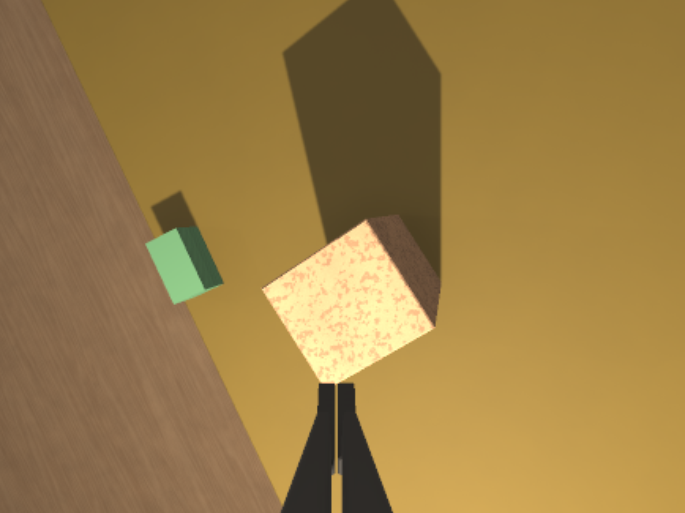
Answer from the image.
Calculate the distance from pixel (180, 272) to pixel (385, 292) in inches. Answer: 8
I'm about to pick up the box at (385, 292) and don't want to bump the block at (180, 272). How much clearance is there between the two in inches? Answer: 4
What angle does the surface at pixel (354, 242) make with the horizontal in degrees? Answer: 0
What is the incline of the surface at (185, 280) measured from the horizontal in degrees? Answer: 0
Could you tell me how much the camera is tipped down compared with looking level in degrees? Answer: 77
